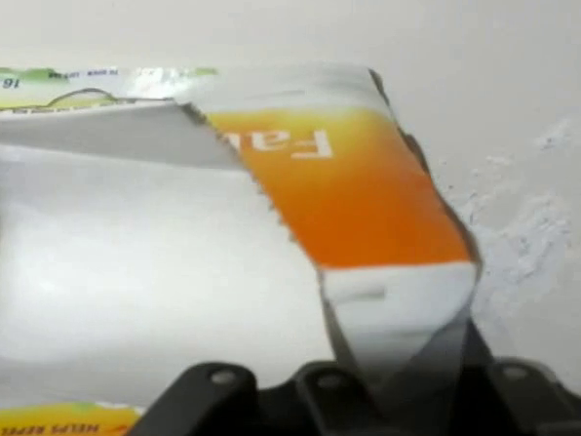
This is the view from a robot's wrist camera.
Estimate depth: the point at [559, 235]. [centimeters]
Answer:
Somewhere near 27.5 cm.
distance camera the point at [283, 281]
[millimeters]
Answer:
Maybe 242 mm.
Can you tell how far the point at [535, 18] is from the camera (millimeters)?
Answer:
About 248 mm.
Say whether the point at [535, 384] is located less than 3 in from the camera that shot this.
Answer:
No.
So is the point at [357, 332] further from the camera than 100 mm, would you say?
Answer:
Yes.
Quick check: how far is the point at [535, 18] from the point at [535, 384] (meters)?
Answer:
0.162 m or so.
